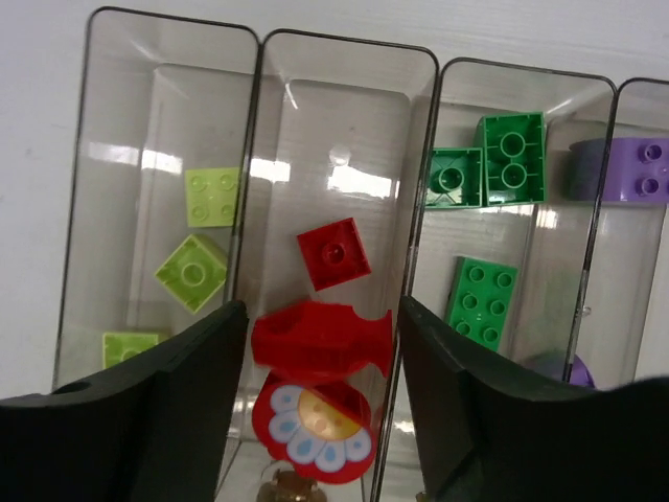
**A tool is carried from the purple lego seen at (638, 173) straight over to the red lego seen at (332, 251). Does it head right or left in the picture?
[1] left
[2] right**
1

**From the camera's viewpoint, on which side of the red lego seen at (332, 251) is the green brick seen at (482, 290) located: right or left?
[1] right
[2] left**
1

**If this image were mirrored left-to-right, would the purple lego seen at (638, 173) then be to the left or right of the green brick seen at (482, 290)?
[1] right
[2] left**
2

